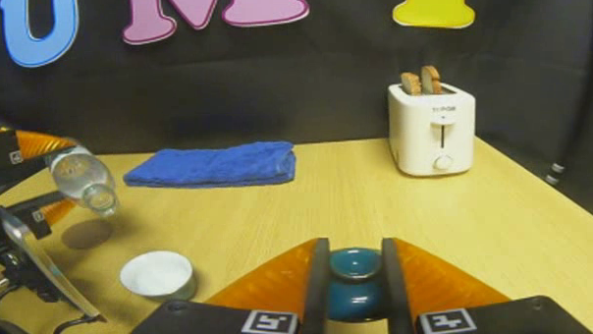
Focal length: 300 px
How far would I have to move to get from the point at <140, 283> to the point at <271, 133> in a straight line?
(a) 2.007 metres (b) 0.429 metres (c) 0.928 metres
b
Which of the point at <397, 224> or the point at <488, 34> is the shorter distance from the camera?
(a) the point at <397, 224> (b) the point at <488, 34>
a
Which lies at a shorter distance from the camera: the point at <140, 283> or the point at <271, 133>?
(a) the point at <140, 283> (b) the point at <271, 133>
a
Order the point at <571, 118> and the point at <110, 93> by distance to the camera: which is closest?
(a) the point at <571, 118> (b) the point at <110, 93>
a
From the point at <397, 224>, how far is the point at <110, 93>?
(a) 2.316 metres (b) 0.662 metres (c) 1.238 metres (d) 4.332 metres
b
If I'm looking through this camera, how far away is the point at <429, 275>?
(a) 0.048 metres (b) 0.101 metres
b
